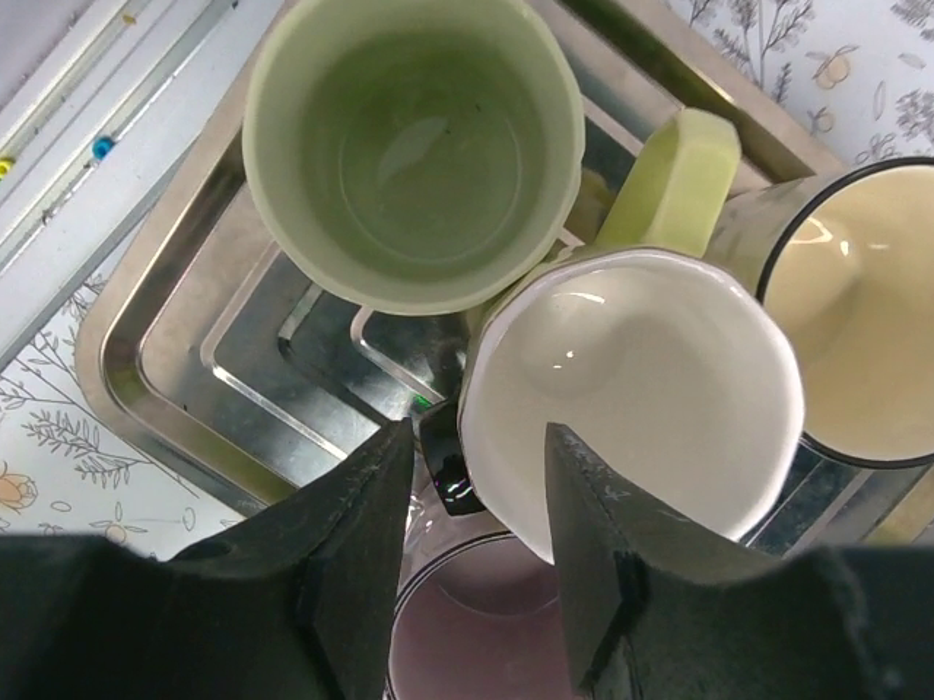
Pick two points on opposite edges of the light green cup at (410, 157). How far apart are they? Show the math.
True size ≈ 8.4 cm
Edge pixels: (245, 157), (580, 157)
Size in pixels = 580 - 245 = 335 px
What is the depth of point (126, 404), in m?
0.254
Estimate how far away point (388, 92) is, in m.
0.224
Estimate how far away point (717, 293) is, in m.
0.147
